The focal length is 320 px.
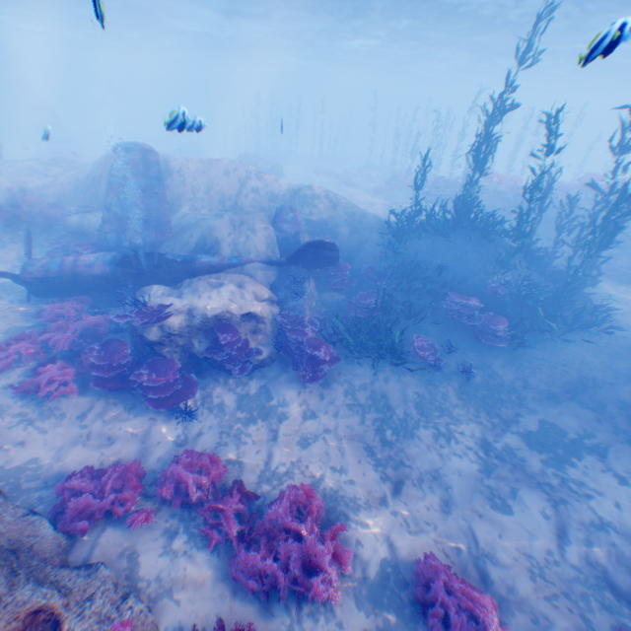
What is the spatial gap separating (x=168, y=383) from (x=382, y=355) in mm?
6424

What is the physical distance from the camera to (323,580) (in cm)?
510

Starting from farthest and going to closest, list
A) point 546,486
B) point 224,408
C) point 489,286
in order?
point 489,286 > point 224,408 > point 546,486

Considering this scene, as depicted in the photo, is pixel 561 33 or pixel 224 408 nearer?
pixel 224 408

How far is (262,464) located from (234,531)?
2.02 meters

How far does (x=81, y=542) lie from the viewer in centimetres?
535

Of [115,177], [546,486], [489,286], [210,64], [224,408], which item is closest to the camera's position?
[546,486]

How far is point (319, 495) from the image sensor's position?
6969 mm

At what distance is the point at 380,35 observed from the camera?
30797mm

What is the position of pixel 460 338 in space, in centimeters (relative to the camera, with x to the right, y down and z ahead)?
(491, 78, 1065)

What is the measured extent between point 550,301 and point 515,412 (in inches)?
210

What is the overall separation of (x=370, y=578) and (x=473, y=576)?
1.90 m

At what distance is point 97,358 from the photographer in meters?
8.24

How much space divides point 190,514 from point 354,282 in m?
9.22

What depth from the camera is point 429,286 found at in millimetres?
11375

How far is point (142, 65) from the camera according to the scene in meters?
75.2

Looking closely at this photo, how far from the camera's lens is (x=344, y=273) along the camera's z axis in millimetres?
12016

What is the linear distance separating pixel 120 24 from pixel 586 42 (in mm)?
47139

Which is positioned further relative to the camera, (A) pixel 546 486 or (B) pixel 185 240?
(B) pixel 185 240

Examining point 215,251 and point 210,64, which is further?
point 210,64

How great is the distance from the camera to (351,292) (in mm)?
12453

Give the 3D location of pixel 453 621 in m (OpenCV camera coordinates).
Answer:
(2.06, 4.59, 4.73)

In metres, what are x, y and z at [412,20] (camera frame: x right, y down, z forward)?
(7.80, -23.72, 25.34)
